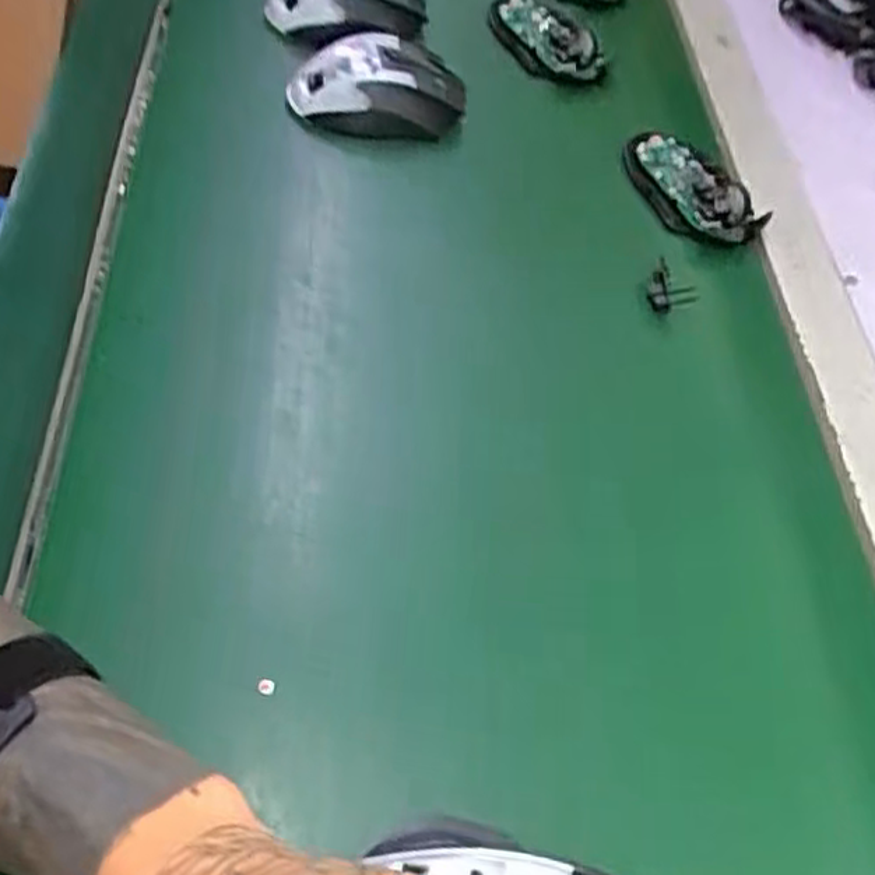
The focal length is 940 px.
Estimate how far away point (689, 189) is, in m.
0.629
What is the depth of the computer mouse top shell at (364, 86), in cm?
62.1
